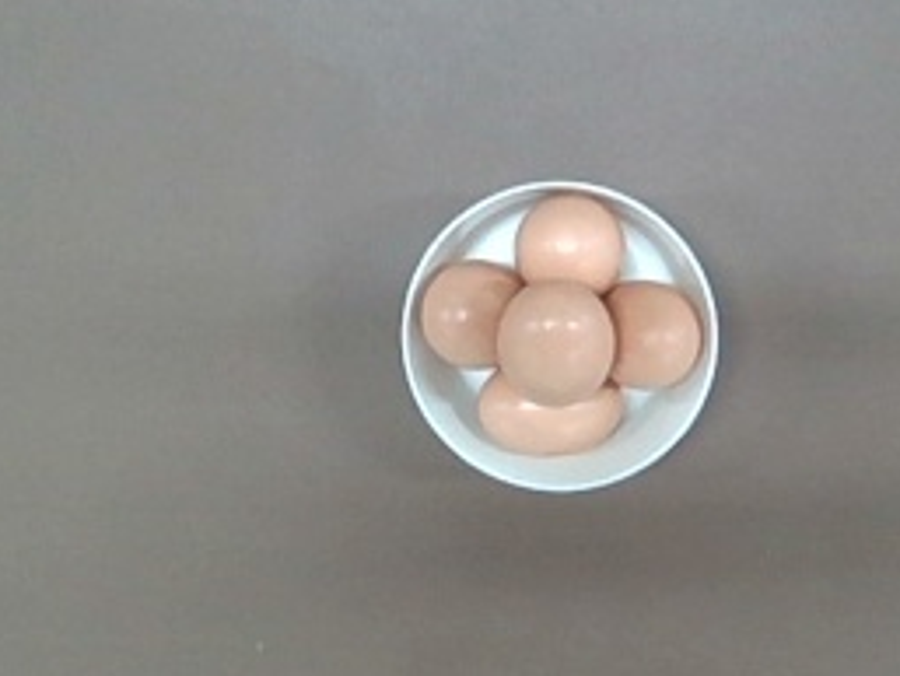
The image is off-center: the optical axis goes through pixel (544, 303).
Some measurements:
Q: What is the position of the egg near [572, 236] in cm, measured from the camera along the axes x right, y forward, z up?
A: [1.0, 50.2, 2.5]
